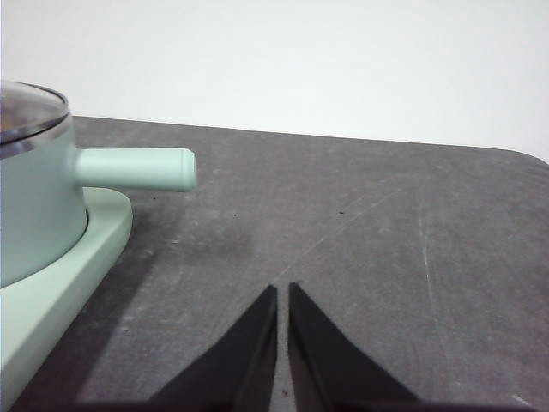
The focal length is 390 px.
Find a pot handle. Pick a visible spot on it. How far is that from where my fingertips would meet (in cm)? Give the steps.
Where the fingertips would meet: at (284, 297), depth ≈ 12.3 cm
Pot handle: at (137, 167), depth ≈ 26.5 cm
Ahead = object depth - fingertip depth = 26.5 - 12.3 = 14.2 cm
Right of the fingertips ≈ -9.9 cm
Down from the fingertips ≈ -5.5 cm
Straight-line distance = sqrt(ahead^2 + right^2 + down^2) = sqrt(14.2^2 + (-9.9)^2 + (-5.5)^2) = 18.2 cm
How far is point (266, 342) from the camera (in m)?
0.092
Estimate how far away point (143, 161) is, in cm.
26.6
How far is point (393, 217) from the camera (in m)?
0.468
